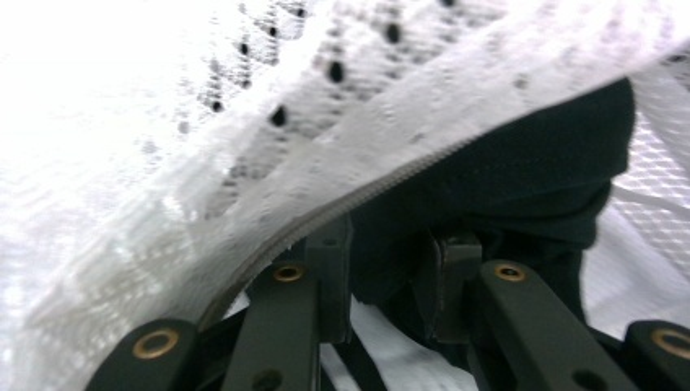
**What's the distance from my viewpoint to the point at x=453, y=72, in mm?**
78 millimeters

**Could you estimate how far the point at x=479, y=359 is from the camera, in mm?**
71 millimeters

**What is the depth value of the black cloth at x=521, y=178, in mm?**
78 millimeters

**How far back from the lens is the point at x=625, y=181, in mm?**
219 millimeters

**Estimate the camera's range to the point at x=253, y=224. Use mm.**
73 millimeters

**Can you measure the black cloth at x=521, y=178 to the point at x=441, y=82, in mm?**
28 millimeters

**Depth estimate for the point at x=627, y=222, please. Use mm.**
205 millimeters

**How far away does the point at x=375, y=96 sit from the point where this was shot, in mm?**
79 millimeters

